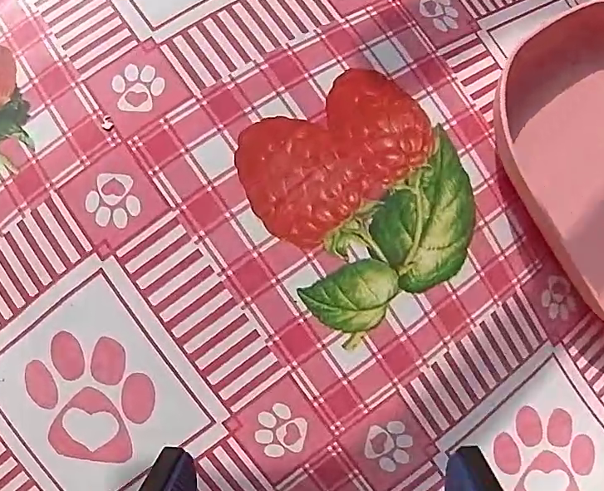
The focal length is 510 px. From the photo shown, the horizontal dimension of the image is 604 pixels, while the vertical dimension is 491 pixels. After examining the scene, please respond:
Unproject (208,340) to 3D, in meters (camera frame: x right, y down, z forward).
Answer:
(-0.032, 0.031, 0.167)

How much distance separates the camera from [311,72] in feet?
0.605

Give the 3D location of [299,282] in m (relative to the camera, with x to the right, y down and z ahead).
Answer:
(-0.001, 0.013, 0.176)

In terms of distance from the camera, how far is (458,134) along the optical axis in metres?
0.195

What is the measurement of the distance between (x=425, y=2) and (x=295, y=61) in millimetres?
68

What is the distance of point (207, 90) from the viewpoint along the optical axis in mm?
175

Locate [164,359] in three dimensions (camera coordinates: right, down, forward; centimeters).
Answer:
(-4.6, 3.7, 16.3)

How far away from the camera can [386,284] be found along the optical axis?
0.183 m

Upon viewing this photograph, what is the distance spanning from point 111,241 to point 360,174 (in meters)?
0.090

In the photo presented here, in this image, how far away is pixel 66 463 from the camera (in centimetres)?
15.1

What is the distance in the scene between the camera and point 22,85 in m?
0.161

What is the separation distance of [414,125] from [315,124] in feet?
0.129

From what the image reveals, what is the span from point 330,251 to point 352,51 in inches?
3.11

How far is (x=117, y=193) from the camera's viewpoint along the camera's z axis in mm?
165

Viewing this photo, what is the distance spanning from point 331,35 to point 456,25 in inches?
2.28

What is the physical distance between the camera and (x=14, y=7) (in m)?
0.162

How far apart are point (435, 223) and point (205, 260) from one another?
0.086 m

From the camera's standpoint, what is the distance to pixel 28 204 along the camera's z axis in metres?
0.158
